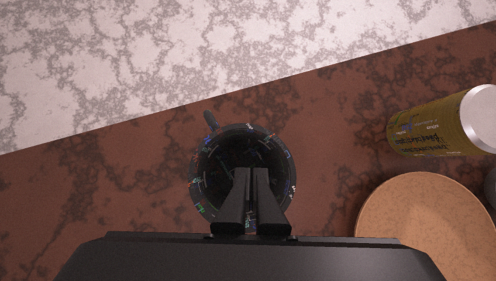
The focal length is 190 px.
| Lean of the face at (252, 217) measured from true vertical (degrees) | 1 |
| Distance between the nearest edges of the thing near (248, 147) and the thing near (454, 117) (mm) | 181 |
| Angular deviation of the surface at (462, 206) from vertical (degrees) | 52 |
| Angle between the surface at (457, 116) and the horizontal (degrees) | 88 |
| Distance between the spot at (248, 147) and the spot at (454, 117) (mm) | 236 |
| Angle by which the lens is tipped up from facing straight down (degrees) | 7 |
